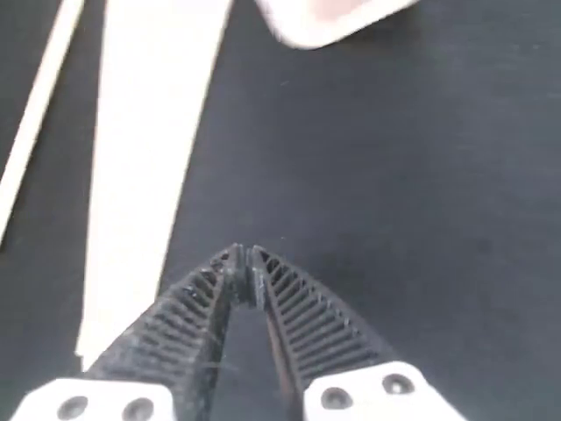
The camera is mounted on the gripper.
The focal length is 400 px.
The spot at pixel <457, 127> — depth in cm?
19.3

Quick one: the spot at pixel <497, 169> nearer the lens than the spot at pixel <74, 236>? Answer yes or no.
no

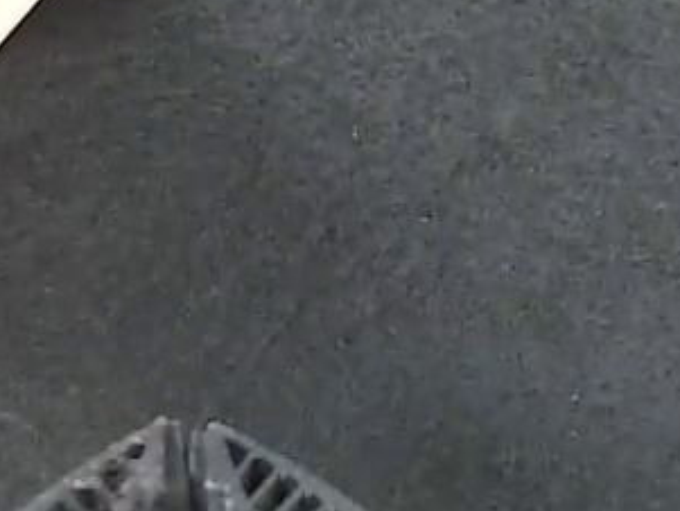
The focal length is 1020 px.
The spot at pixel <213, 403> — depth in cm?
18.4

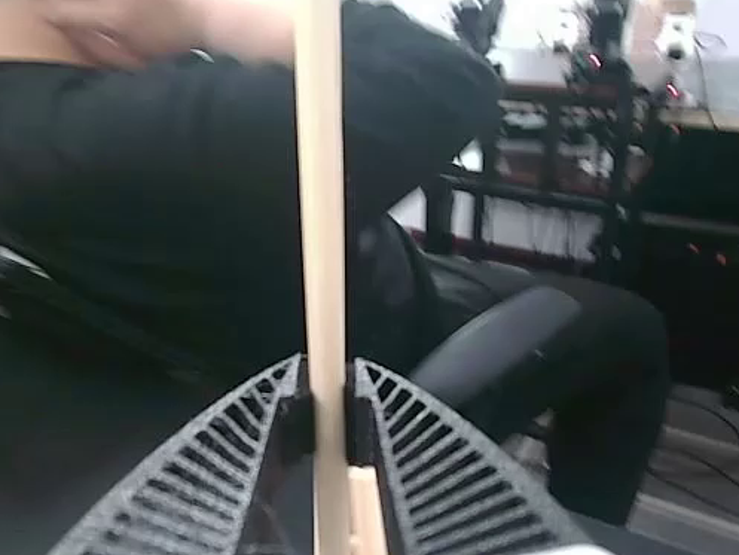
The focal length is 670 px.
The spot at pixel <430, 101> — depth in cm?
44.2

